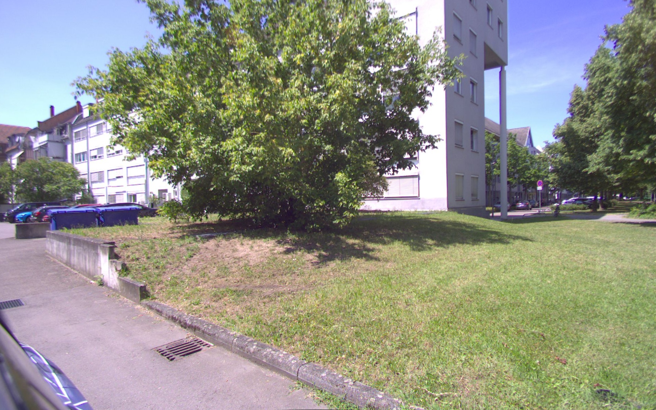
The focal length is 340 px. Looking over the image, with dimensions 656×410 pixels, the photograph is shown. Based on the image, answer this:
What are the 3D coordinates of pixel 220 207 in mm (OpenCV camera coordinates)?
(-2727, 97, 9113)

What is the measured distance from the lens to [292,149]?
236 inches

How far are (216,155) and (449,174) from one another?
574 inches

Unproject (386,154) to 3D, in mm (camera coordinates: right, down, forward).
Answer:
(1621, -1219, 8645)

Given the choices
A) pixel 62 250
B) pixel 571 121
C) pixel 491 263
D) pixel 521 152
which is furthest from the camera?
pixel 521 152

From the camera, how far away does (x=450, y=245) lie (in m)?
7.22

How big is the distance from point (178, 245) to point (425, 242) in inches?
204

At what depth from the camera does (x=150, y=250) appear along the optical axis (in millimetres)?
6582

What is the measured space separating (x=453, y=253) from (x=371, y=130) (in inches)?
162

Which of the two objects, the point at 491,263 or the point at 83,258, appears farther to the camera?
the point at 83,258

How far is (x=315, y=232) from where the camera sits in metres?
7.98

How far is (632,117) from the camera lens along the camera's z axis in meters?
15.1

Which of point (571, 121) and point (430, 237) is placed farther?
point (571, 121)

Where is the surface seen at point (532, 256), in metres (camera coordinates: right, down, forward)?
(3.96, 0.97, 6.45)

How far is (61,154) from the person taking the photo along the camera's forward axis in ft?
168

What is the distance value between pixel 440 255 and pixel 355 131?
3051mm

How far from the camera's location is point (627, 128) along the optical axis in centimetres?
1607

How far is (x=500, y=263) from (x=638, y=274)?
2.06 metres

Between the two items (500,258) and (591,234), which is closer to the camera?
(500,258)

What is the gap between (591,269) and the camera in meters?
5.72

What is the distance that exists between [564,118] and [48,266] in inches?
1614

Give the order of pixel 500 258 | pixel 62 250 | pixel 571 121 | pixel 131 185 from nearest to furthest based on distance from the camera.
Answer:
pixel 500 258, pixel 62 250, pixel 571 121, pixel 131 185

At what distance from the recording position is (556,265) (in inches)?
232
